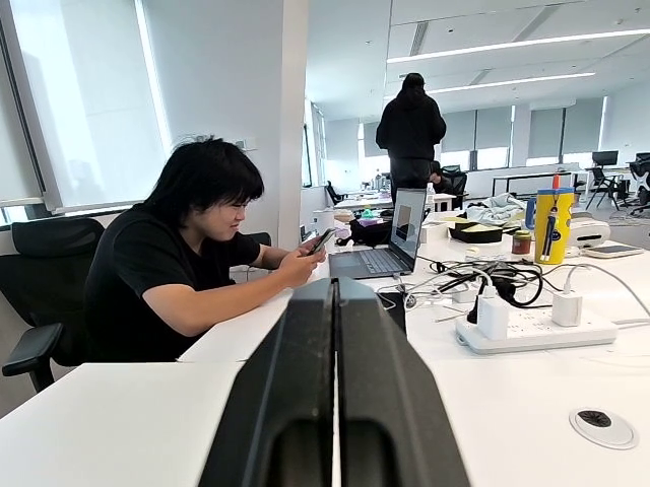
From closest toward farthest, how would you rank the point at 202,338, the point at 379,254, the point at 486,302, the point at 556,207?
the point at 486,302 < the point at 202,338 < the point at 556,207 < the point at 379,254

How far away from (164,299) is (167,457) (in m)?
0.386

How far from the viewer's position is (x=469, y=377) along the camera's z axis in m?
0.419

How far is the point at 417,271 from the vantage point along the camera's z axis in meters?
0.912

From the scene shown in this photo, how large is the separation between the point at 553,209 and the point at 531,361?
55.9cm

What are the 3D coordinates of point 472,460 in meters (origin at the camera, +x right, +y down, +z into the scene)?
(0.137, 0.189, 0.300)

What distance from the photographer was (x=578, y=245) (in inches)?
37.45

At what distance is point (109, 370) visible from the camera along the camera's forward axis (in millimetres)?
505

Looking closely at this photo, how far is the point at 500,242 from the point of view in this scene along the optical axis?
1150 mm

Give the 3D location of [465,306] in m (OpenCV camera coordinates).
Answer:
(0.282, 0.085, 0.646)

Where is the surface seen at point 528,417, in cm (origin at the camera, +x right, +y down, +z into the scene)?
(22.0, 16.9, 34.4)

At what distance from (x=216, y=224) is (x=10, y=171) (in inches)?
51.78

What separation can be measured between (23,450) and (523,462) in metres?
0.544

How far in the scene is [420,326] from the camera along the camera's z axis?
1.930 feet

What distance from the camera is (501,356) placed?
1.518ft

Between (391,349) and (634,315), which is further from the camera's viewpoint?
(634,315)

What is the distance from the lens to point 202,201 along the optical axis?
81.6cm

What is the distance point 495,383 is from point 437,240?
0.961 m

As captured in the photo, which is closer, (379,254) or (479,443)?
(479,443)

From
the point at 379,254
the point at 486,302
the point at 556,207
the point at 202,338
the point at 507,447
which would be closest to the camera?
the point at 507,447

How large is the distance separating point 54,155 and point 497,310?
85.45 inches

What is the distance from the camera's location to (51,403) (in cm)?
43.3

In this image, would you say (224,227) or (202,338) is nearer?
(202,338)
